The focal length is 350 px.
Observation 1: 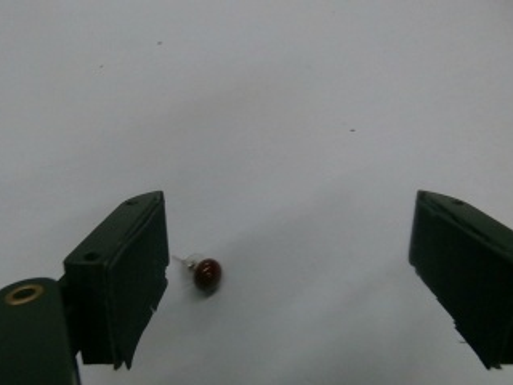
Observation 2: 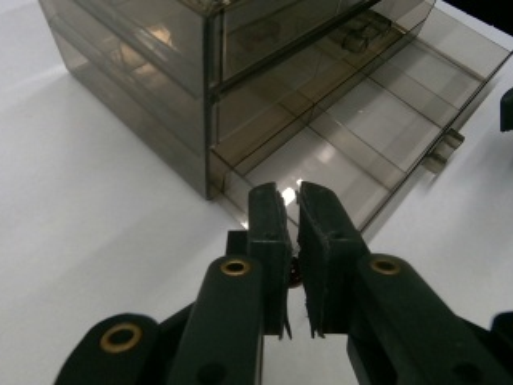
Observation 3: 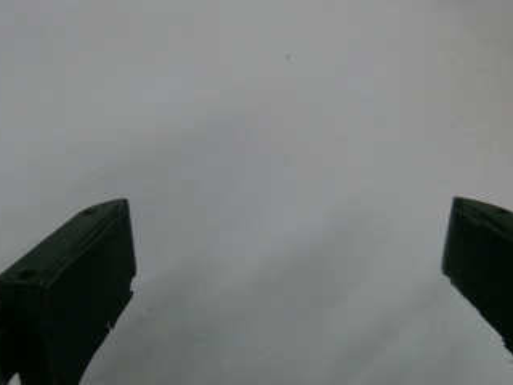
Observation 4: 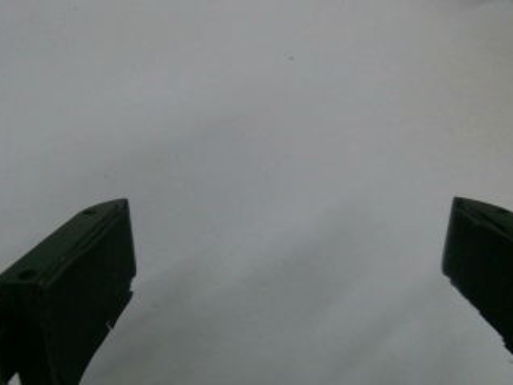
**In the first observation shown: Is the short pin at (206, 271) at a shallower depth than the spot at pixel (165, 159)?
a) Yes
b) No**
a) Yes

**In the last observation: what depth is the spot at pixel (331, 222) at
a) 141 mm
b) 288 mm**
a) 141 mm

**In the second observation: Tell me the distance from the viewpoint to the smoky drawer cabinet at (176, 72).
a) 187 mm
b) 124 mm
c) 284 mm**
b) 124 mm

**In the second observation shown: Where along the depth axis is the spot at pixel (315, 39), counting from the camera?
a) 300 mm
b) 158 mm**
b) 158 mm

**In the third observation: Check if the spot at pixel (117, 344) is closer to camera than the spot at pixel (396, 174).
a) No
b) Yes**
b) Yes

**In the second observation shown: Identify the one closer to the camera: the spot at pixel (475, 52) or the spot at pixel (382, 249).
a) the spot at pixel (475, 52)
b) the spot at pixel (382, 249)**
b) the spot at pixel (382, 249)

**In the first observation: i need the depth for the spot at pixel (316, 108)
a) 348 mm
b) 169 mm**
b) 169 mm

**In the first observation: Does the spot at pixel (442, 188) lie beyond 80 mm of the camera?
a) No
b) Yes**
b) Yes

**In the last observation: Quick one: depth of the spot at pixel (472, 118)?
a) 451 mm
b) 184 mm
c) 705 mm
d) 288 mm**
b) 184 mm

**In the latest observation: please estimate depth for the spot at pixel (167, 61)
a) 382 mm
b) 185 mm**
b) 185 mm

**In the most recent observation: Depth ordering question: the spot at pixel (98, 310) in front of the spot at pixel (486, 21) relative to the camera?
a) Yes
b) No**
a) Yes

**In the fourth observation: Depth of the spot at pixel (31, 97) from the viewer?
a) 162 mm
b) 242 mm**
a) 162 mm

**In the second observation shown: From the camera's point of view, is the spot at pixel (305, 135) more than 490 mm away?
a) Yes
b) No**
b) No

